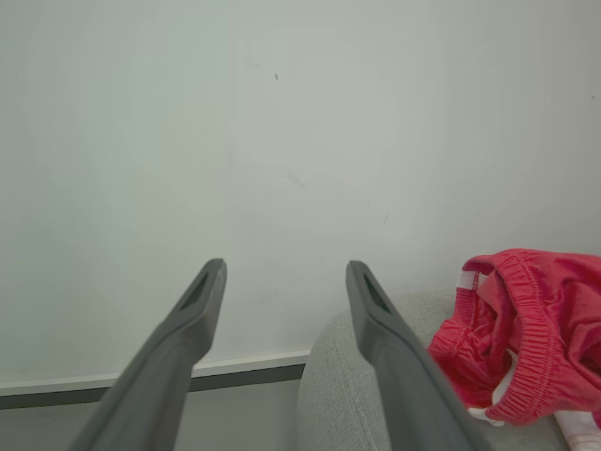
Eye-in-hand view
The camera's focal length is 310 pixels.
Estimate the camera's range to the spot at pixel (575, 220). approximately 595 mm
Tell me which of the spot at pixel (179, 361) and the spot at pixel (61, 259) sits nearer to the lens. the spot at pixel (179, 361)
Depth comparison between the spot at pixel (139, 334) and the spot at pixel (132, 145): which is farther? the spot at pixel (139, 334)
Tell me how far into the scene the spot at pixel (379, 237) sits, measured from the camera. approximately 569 mm
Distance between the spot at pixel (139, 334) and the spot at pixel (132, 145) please approximately 355 mm
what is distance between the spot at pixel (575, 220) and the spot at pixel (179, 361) approximately 771 mm
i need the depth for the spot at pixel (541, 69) approximately 498 mm
